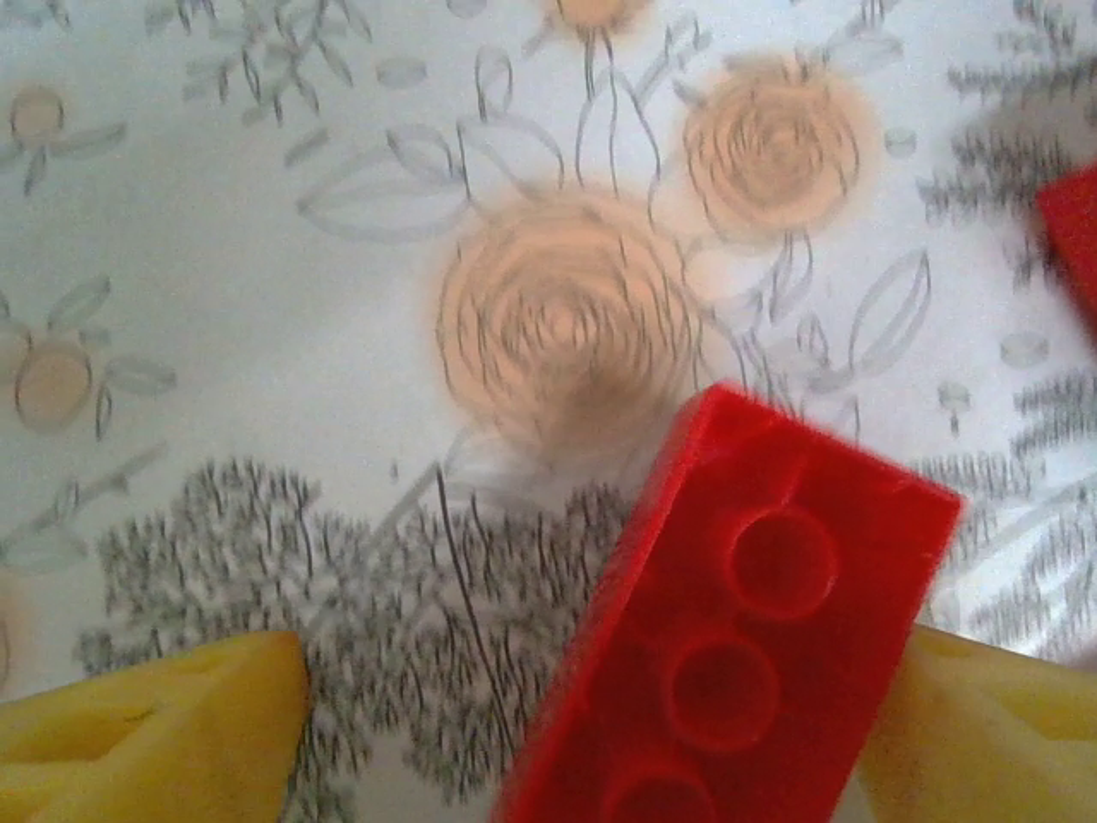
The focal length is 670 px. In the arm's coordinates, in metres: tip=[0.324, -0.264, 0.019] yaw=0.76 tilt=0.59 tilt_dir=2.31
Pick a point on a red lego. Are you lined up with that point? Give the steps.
Red lego: pixel (737, 618)
Where the gripper would land: (567, 656)
Gap right in the image: about 0.018 m
Gap up in the image: about 0.009 m
Image right, in the arm's axes = (cos(yaw), sin(yaw)) = (cos(0.76), sin(0.76)) = (0.725, 0.689)
Image up, in the arm's axes = (-sin(yaw), cos(yaw)) = (-0.689, 0.725)
Move = gap right * image right + gap up * image up = 0.018 * (0.725, 0.689) + 0.009 * (-0.689, 0.725) = (0.007, 0.019) m
New position = tip + move = (0.324, -0.264) + (0.007, 0.019) = (0.331, -0.245) m
Distance to move = sqrt(0.007^2 + 0.019^2) = 0.02025 m
Lined up (within 0.02 m)? 0.02025 >= 0.02, so no
